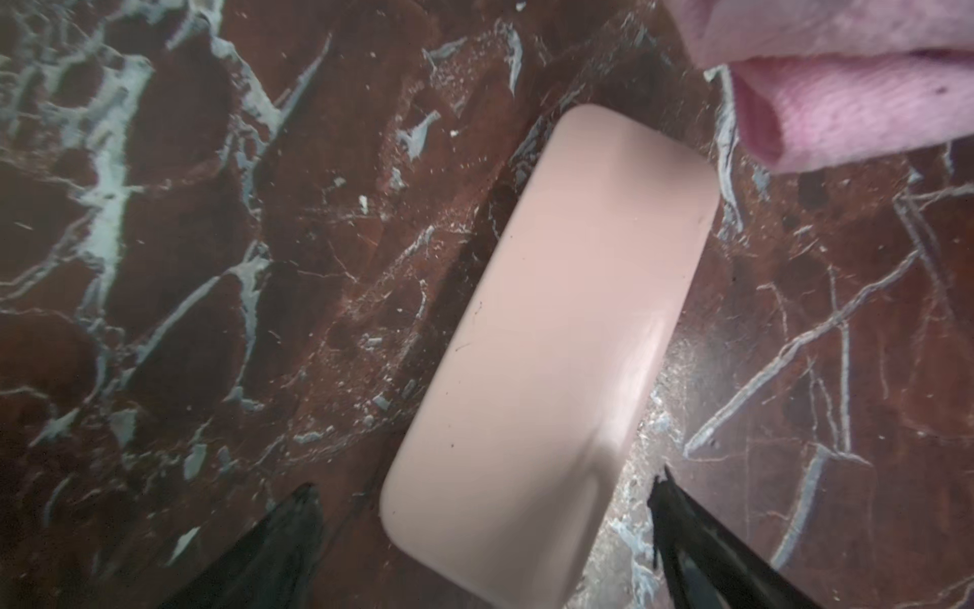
Along the gripper's axis, how far is the fluffy pink cloth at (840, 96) ahead of the jaws in cm? No need to be exact. Tell me briefly.
=> 3 cm.
camera to the beige-pink eyeglass case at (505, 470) distance pls
[cm] No need to be exact. Tell me briefly.
=> Around 11 cm.
The fluffy pink cloth sideways from the fingers: how far in cm? No need to be exact. Tell me briefly.
=> Something like 8 cm right.
